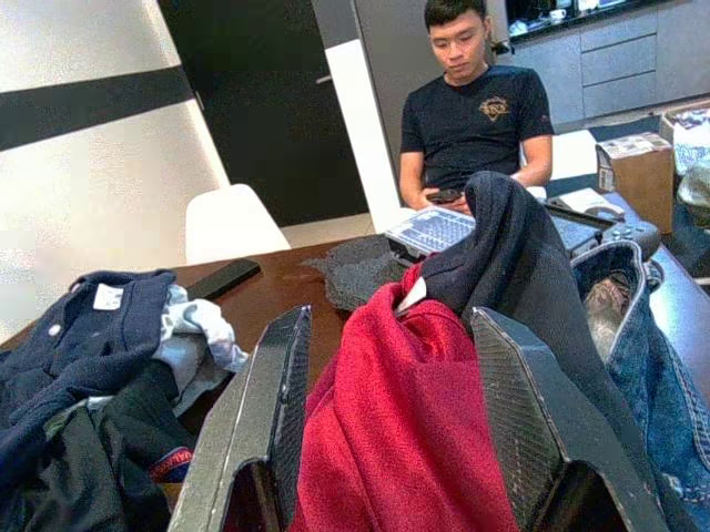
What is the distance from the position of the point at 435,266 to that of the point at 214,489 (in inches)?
7.34

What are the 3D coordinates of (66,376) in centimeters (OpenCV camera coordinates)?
(-22.7, 9.3, 35.8)

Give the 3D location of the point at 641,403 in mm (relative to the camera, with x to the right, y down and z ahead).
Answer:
(172, 86, 267)

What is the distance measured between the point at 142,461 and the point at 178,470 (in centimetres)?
2.7

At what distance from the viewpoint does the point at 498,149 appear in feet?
4.13

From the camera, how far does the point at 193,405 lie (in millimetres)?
479

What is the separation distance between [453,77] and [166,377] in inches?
45.92

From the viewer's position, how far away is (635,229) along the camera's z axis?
1.516 feet

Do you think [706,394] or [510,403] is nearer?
[510,403]

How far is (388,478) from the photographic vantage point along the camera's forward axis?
16.1cm

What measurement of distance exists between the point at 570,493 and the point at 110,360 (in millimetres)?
390

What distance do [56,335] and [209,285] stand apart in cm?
34.0

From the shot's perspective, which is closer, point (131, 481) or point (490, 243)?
point (490, 243)

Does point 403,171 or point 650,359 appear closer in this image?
point 650,359

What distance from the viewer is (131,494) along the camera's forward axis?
0.31 m

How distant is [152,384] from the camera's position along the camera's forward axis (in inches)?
15.58

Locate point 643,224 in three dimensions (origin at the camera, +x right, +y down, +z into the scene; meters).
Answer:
(0.304, -0.036, 0.468)

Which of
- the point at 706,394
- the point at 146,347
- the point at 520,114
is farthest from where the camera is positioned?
the point at 520,114

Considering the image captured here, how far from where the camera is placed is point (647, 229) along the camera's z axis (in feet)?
1.50

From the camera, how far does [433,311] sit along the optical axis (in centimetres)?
20.5

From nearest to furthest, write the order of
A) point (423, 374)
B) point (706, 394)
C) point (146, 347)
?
1. point (423, 374)
2. point (706, 394)
3. point (146, 347)

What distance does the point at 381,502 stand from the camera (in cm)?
15.7

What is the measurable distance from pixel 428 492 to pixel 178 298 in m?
0.42
